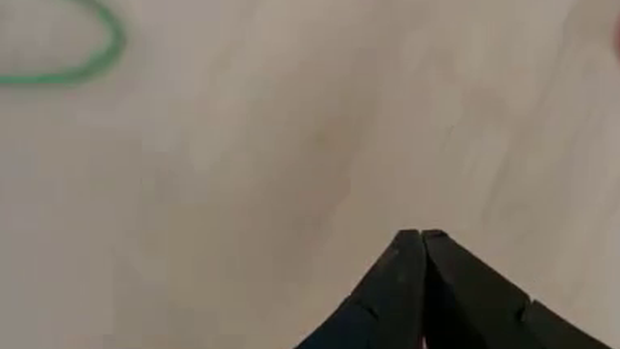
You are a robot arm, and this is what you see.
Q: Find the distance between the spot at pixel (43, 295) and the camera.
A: 6.7 inches.
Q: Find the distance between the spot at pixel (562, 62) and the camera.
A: 6.7 inches.
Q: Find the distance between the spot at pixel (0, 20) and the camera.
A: 6.4 inches.
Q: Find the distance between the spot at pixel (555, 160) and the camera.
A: 6.8 inches.
